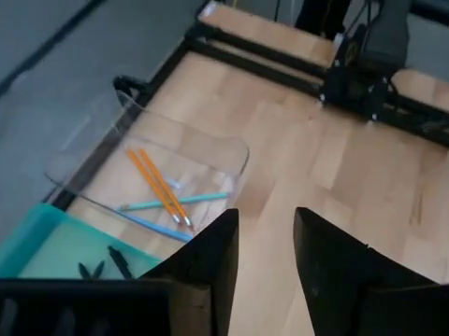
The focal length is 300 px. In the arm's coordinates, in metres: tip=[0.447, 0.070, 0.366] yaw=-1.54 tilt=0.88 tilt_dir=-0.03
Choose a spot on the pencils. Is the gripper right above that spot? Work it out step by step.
Pencils: at (163, 190)
Going straight down, the gripper lands at: (229, 315)
Gap right in the image ≈ -0.114 m
Gap up in the image ≈ 0.190 m
Image right, in the arm's axes = (cos(yaw), sin(yaw)) = (cos(-1.54), sin(-1.54)) = (0.031, -1.000)
Image up, in the arm's axes = (-sin(yaw), cos(yaw)) = (1.000, 0.031)
Move = gap right × image right + gap up × image up = -0.114 × (0.031, -1.000) + 0.190 × (1.000, 0.031) = (0.186, 0.120) m
Goal = tip + move = (0.447, 0.070) + (0.186, 0.120) = (0.633, 0.190) m
Length of the move = √(0.186² + 0.120²) = 0.221 m
Lined up (within 0.02 m)? 0.221 ≥ 0.02, so no
